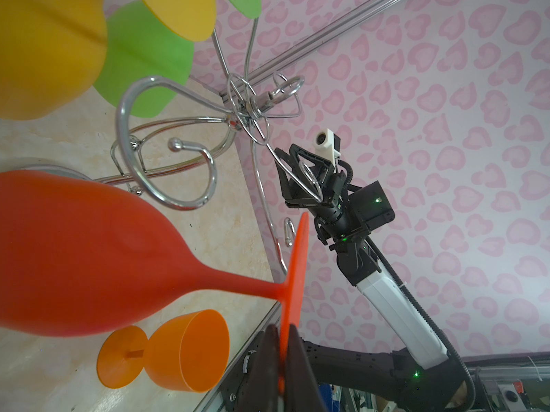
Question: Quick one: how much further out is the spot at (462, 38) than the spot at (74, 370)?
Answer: Approx. 31.5 cm

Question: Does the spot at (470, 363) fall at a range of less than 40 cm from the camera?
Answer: No

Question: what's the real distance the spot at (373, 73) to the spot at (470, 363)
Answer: Approx. 85.0 cm

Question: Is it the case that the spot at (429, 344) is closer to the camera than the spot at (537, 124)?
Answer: Yes

